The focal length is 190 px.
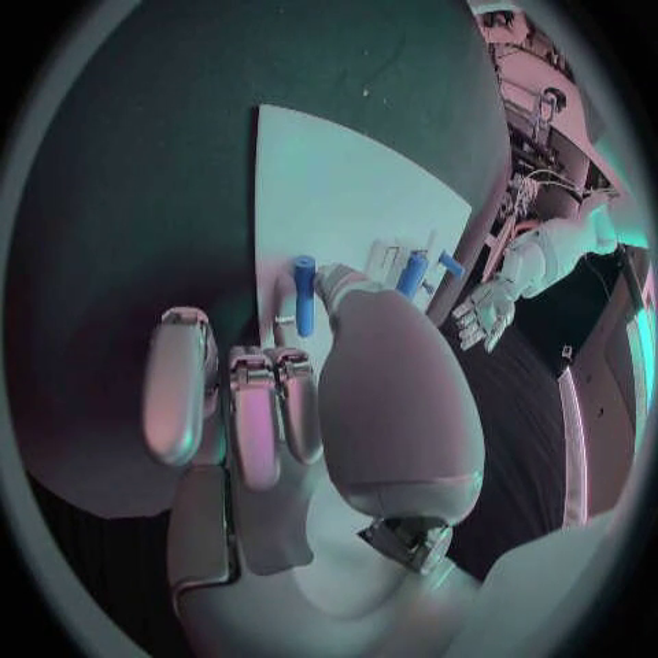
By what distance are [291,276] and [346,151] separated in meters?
0.078

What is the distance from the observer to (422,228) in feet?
0.637

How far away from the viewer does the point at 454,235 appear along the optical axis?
0.267 meters

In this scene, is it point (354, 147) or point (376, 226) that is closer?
point (354, 147)

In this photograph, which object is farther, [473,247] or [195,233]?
[473,247]

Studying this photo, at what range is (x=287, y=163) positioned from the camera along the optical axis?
84 mm

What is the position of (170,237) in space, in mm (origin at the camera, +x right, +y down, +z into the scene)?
(-77, -36, 68)

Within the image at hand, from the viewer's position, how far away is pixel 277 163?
0.082 metres

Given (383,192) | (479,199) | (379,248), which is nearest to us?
(383,192)

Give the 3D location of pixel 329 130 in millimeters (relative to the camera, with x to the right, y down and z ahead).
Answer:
(2, -94, 86)

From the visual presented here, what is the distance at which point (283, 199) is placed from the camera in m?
0.095

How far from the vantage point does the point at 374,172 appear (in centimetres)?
11.9

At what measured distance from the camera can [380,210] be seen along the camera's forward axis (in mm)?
142

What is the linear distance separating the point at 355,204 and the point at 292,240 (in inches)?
2.12

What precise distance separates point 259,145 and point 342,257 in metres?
0.091

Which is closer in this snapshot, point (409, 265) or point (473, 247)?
point (409, 265)

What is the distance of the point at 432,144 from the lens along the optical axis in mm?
133

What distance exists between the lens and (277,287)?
0.407ft

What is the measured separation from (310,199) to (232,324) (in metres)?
0.084

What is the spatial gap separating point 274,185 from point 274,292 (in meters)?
0.057

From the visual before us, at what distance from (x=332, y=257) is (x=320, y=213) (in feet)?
0.107

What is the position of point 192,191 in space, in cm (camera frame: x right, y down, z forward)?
(-6.3, -5.2, 6.4)

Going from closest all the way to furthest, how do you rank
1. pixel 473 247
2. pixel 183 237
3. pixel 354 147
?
pixel 183 237
pixel 354 147
pixel 473 247
